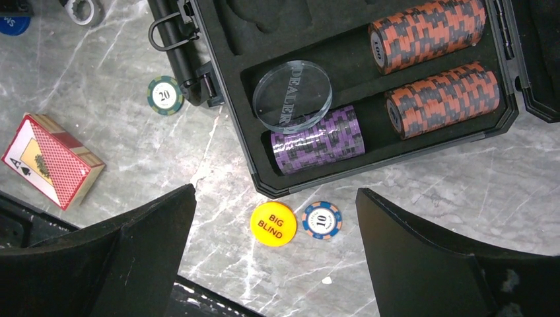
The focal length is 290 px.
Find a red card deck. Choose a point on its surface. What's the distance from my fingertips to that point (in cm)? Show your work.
Where the fingertips would meet: pixel (274, 193), depth ≈ 14.9 cm
Red card deck: pixel (51, 160), depth ≈ 30.4 cm
Forward = object depth - fingertip depth = 30.4 - 14.9 = 15.5 cm
Right of the fingertips ≈ -24.5 cm
Down from the fingertips ≈ -1.5 cm
Distance = √(forward² + right² + down²) = √(15.5² + (-24.5)² + (-1.5)²) = 29.0 cm
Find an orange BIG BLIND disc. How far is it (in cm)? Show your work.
Pixel: (276, 223)
Edges: (250, 223), (297, 223)
Apparent size = 297 - 250 = 47 px
Actual size ≈ 5.0 cm
Depth = focal length · actual size / apparent size = 290 · 5.0 / 47 = 30.9 cm
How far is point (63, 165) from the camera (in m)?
0.30
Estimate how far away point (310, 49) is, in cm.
22.8
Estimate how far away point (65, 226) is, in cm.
34.2
